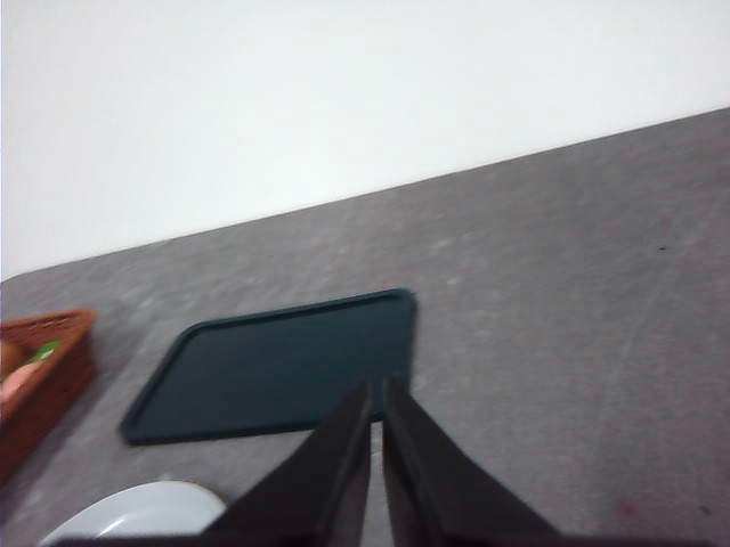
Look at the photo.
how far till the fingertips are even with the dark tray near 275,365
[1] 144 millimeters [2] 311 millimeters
[2]
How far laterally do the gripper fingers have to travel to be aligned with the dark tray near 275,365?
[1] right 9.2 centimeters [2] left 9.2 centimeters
[2]
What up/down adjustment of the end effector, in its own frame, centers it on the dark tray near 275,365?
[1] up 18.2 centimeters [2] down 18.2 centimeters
[2]
